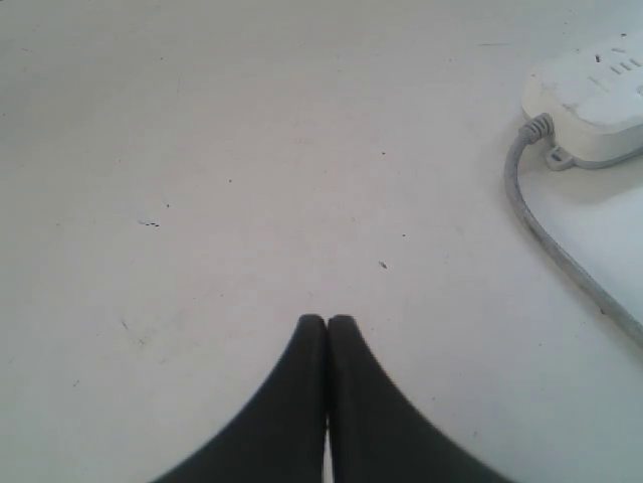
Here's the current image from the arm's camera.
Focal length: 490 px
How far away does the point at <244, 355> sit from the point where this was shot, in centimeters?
23.3
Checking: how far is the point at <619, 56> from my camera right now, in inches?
11.0
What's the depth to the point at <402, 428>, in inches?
2.8
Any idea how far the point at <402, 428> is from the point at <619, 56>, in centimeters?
28.4
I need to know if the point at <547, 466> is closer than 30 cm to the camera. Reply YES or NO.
YES.
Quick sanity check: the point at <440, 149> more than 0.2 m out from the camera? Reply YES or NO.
YES.
